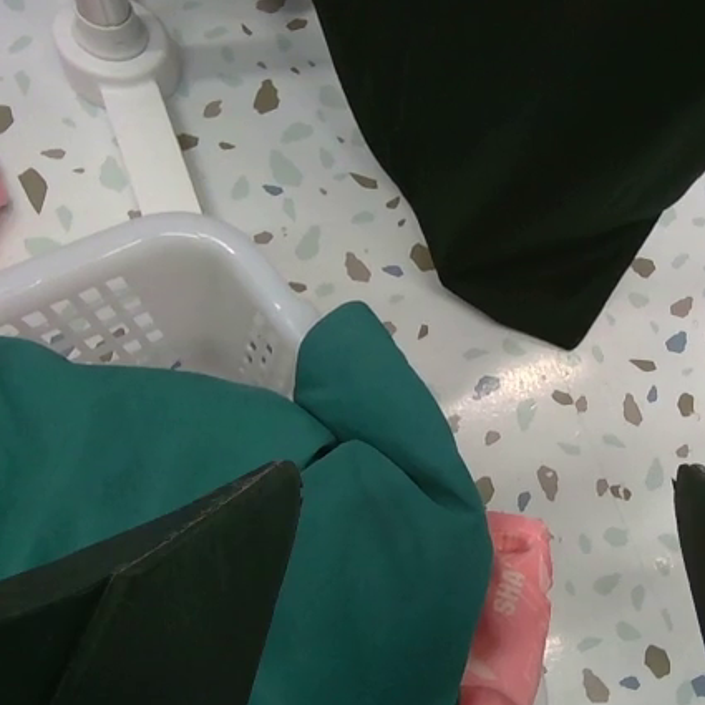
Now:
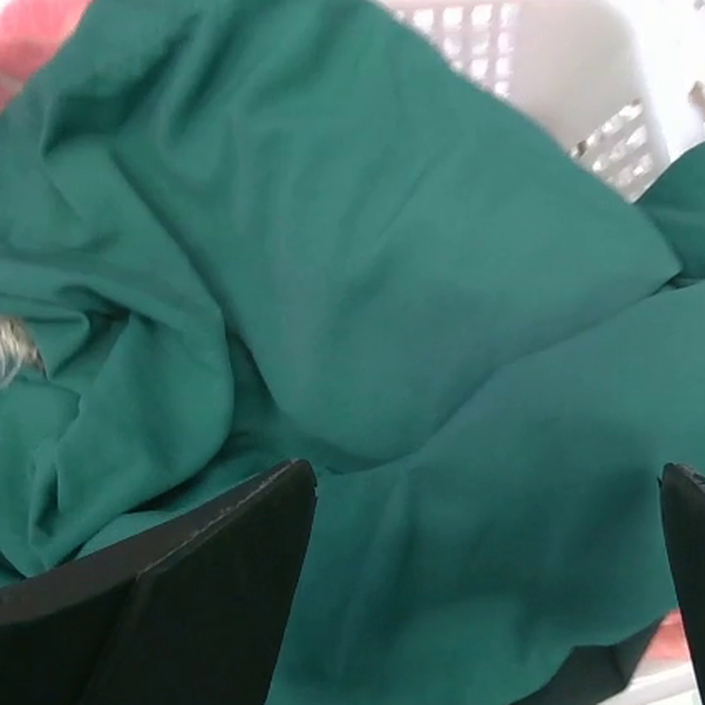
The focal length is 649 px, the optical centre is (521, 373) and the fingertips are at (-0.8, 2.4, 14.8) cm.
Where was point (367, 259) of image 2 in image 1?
[24, 555]
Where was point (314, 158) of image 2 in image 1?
out of view
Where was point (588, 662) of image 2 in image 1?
out of view
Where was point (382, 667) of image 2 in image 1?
out of view
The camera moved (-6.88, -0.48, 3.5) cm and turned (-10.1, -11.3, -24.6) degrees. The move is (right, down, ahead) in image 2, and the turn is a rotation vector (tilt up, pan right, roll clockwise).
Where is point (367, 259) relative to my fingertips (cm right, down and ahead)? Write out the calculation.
Match in image 1: (24, 555)
Lens distortion: small
Corrected for the turn = (24, 555) rotated by (10.1, 11.3, 24.6) degrees = (199, 257)
Disparity in x = 199 - 367 = -168 px
Pixels from centre = 199 - 521 = -322 px
Depth = (focal length × move right - pixels from centre × move ahead) / disparity = (649 × (-6.88) - (-322) × 3.5) / (-168) = (-4465.12 - (-1127)) / (-168) = -3338.12 / (-168) = 19.9 cm
Right of the camera = (x - centre x) × depth / focal length = (367 - 521) × 19.9 / 649 = -4.7 cm
Down from the camera = (y - centre y) × depth / focal length = (259 - 373) × 19.9 / 649 = -3.5 cm
From the fingertips = (right, down, depth) - fingertips = (-4.7, -3.5, 19.9) - (-0.8, 2.4, 14.8) = (-3.9, -5.9, 5.1) cm
If I closed now, would that point be between the fingertips? no
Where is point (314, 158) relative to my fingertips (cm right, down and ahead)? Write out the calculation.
Match in image 1: out of view, so can't triangulate
Depth ≈ 19.7 cm
Right of the camera = (x - centre x) × depth / focal length = (314 - 521) × 19.7 / 649 = -6.3 cm
Down from the camera = (y - centre y) × depth / focal length = (158 - 373) × 19.7 / 649 = -6.5 cm
From the fingertips = (right, down, depth) - fingertips = (-6.3, -6.5, 19.7) - (-0.8, 2.4, 14.8) = (-5.5, -8.9, 4.9) cm
If I closed now, would that point be between the fingertips? no
